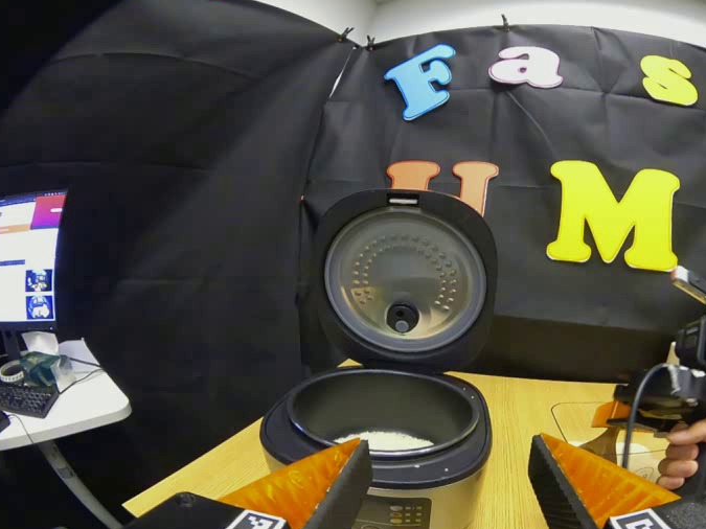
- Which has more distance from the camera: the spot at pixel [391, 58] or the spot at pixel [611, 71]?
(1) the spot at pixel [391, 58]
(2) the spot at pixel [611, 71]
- (1) the spot at pixel [391, 58]
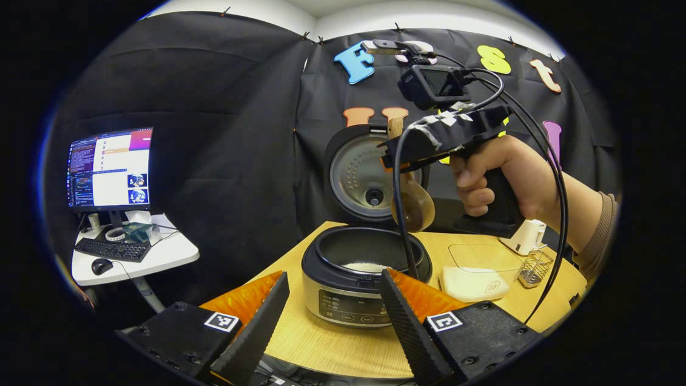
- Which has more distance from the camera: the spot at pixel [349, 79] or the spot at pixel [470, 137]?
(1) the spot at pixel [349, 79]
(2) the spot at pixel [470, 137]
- (1) the spot at pixel [349, 79]
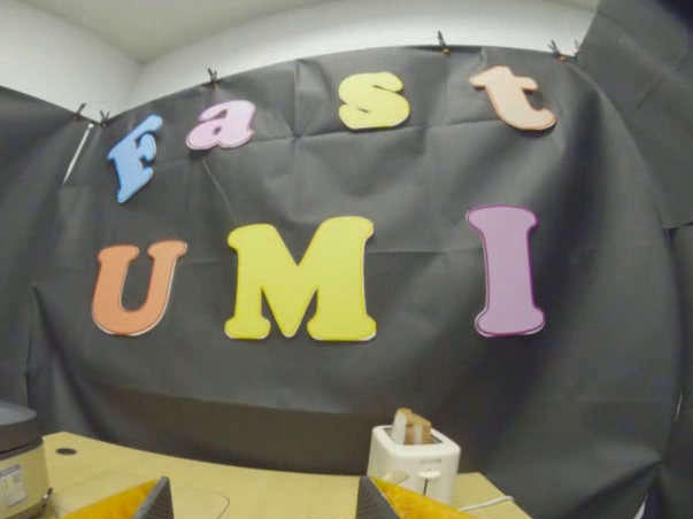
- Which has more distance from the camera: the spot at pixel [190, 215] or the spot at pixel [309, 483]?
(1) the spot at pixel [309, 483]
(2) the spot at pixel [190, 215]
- (2) the spot at pixel [190, 215]
